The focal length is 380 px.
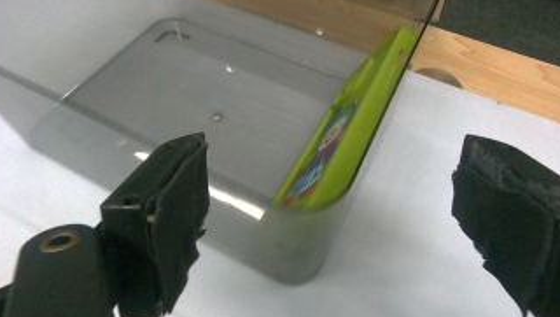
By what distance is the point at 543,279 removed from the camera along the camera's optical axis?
0.07m

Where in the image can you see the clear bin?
(55, 27)

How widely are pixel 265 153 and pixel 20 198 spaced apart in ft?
0.52

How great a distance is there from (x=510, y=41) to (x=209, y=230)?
58.83 inches

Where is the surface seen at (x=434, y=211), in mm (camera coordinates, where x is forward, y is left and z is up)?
(241, -99, -33)

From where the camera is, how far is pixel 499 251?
0.268ft

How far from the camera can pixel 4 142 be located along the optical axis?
0.27 m

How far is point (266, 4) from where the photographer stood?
0.32 m

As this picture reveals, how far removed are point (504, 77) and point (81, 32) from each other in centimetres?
35.6

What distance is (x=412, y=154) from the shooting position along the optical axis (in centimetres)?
26.5

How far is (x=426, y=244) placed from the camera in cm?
22.9

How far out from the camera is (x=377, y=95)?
0.626ft

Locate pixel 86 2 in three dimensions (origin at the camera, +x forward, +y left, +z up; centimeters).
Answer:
(27.0, 13.8, 11.2)

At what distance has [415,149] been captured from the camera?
0.877 ft

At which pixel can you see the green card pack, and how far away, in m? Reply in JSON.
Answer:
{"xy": [352, 128], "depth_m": 0.179}

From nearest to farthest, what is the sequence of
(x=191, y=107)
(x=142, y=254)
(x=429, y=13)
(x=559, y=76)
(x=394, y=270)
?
(x=142, y=254) → (x=429, y=13) → (x=394, y=270) → (x=191, y=107) → (x=559, y=76)

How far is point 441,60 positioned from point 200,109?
0.23 meters

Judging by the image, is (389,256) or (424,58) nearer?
(389,256)

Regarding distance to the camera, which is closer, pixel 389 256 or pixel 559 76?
pixel 389 256
